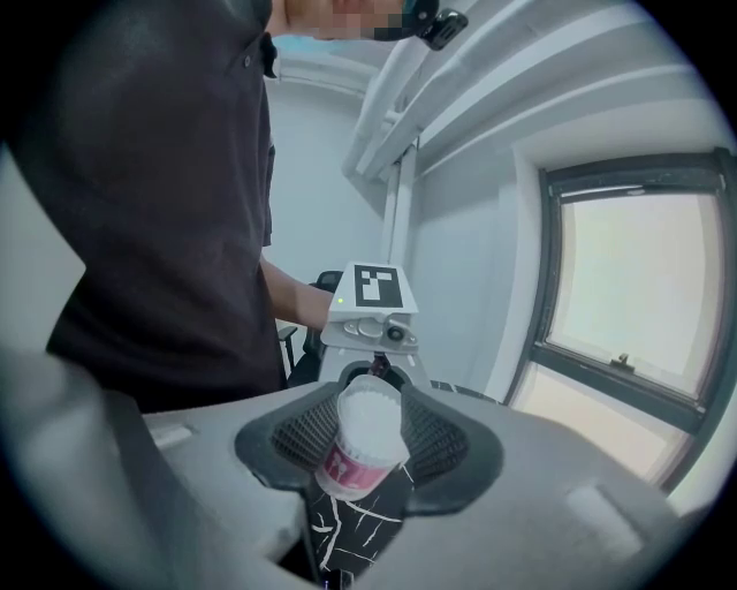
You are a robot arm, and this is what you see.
Estimate how far from the lens the spot at (432, 175) is. Answer: From the look of it, the spot at (432, 175) is 103.6 centimeters from the camera.
What depth would a depth sensor at the camera report for the spot at (422, 236)? Answer: From the look of it, the spot at (422, 236) is 115.0 centimeters from the camera.
Determine whether the spot at (347, 305) or the spot at (274, 191) is closer to the camera. Answer: Of the spot at (347, 305) and the spot at (274, 191), the lower depth value goes to the spot at (347, 305).
does the spot at (440, 220) exceed 60 centimeters in distance from the camera
Answer yes or no. Answer: yes
What's the depth of the spot at (306, 148) in this frame? Answer: The scene depth at the spot at (306, 148) is 116.8 centimeters.
Find the distance between the spot at (440, 220) and the spot at (422, 236). Answer: The Euclidean distance from the spot at (440, 220) to the spot at (422, 236) measures 19.7 centimeters.
Please compute the straight-line distance between the spot at (501, 322) and the spot at (274, 191). Answer: The 3D distance between the spot at (501, 322) and the spot at (274, 191) comes to 169.7 centimeters.
I'm wondering how far the spot at (347, 305) is from the spot at (432, 175). Answer: Measured point to point, the spot at (432, 175) and the spot at (347, 305) are 130.5 centimeters apart.
